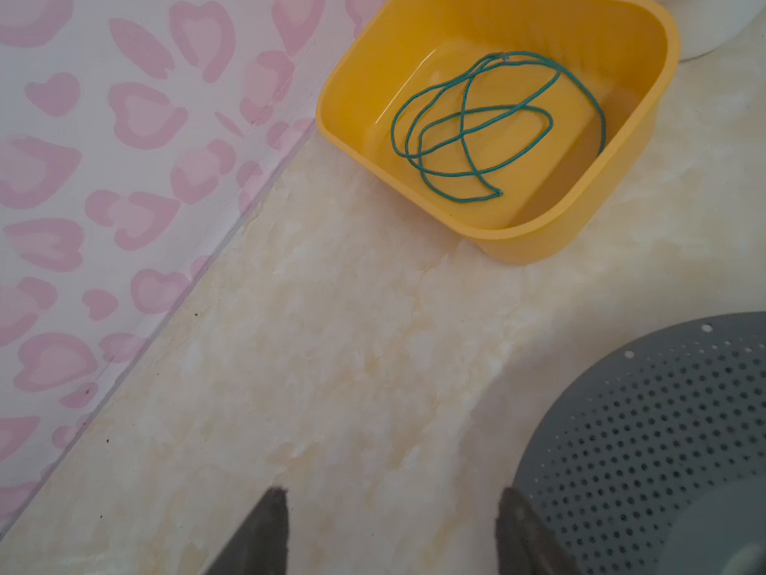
> In this image, how far are the gripper's fingertips from the orange tub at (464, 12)?
373 mm
> Which side would I find the grey spool on relative to my fingers, left or right?
Right
> How far must the end effector move forward until its tips are level with the grey spool?
49 mm
